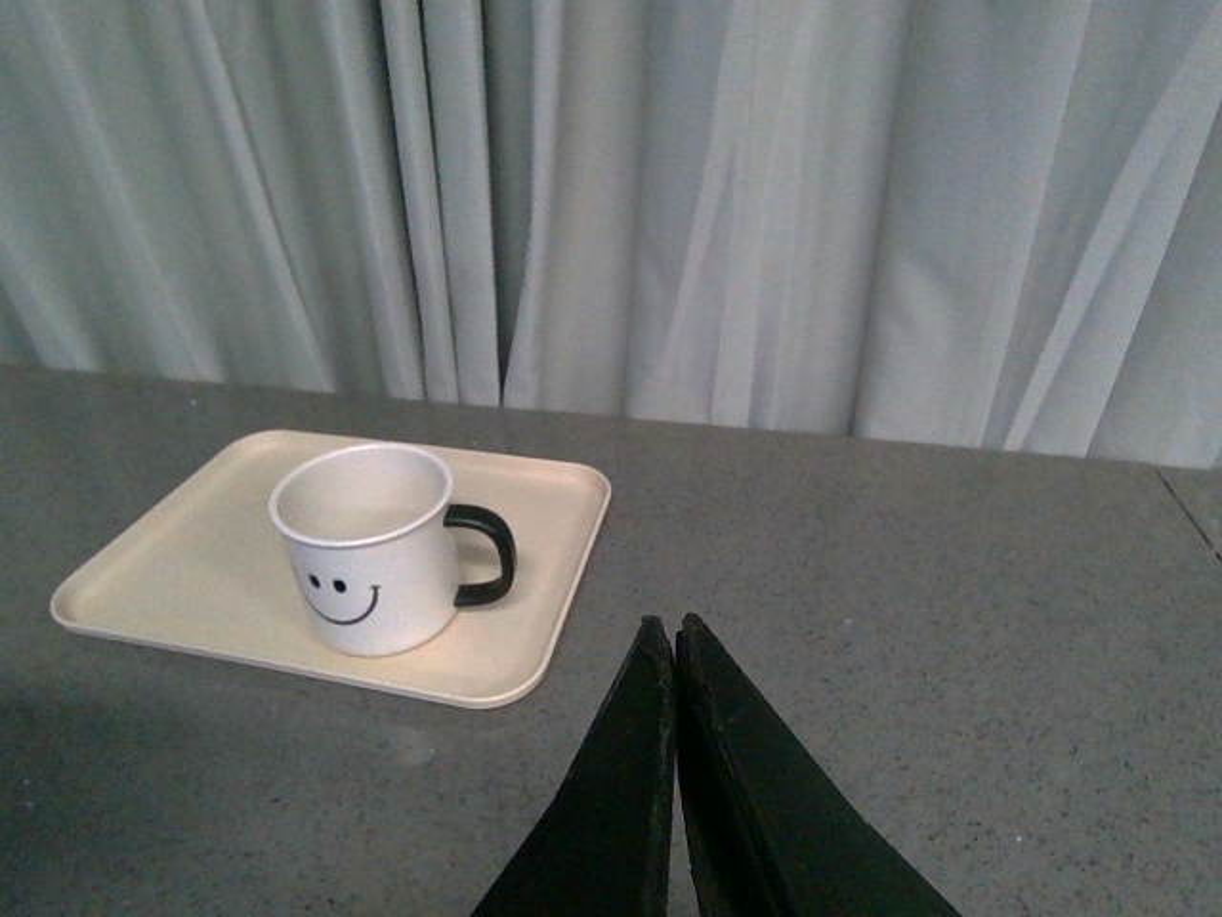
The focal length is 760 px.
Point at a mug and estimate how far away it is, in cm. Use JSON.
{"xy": [363, 514], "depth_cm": 44.8}
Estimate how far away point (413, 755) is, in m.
0.363
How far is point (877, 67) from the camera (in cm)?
48.5
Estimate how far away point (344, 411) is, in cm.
67.5
